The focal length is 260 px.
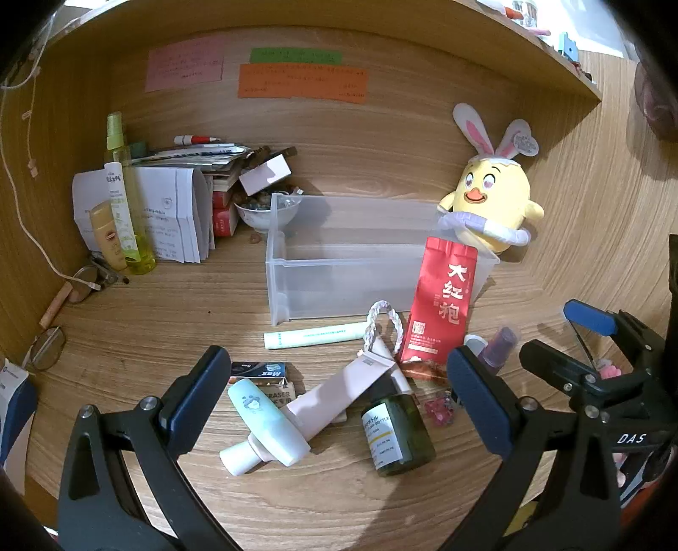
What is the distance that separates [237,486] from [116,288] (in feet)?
0.96

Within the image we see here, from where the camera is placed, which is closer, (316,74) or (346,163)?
(316,74)

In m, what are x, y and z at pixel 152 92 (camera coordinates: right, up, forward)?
(-0.320, 0.312, 0.275)

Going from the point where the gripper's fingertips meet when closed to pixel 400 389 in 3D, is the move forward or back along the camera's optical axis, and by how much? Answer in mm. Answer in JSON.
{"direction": "forward", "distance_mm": 62}

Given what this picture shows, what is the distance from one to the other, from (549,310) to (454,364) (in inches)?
14.49

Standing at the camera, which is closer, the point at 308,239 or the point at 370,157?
the point at 308,239

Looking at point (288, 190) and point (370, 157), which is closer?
point (288, 190)

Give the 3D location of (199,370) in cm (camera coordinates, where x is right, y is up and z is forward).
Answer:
(-5.0, -3.5, 7.9)

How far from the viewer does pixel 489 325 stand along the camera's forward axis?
28.2cm

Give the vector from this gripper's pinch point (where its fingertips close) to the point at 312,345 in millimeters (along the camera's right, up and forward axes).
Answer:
(-24, -34, 111)

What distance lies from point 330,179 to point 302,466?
1.392 feet

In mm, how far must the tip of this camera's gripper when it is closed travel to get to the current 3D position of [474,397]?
74

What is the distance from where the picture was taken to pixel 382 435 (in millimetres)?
142

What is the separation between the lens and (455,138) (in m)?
0.42

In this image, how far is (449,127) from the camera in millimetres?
403

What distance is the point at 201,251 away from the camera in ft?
1.02

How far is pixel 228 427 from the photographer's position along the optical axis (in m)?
0.16

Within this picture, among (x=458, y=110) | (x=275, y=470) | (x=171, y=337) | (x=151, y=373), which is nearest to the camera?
(x=275, y=470)

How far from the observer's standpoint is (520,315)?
0.991ft

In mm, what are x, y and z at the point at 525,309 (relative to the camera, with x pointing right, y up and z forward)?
(278, -53, 313)

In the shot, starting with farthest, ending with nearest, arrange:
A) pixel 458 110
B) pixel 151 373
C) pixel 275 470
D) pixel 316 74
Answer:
1. pixel 458 110
2. pixel 316 74
3. pixel 151 373
4. pixel 275 470

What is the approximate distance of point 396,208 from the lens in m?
0.37

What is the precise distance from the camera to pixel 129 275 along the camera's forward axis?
0.28 metres

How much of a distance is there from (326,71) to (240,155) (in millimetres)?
203

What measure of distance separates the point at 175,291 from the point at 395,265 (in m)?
0.26

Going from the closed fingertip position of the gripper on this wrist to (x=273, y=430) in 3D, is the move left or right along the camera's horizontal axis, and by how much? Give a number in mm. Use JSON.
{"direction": "left", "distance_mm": 41}

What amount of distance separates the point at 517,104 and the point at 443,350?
1.716 ft
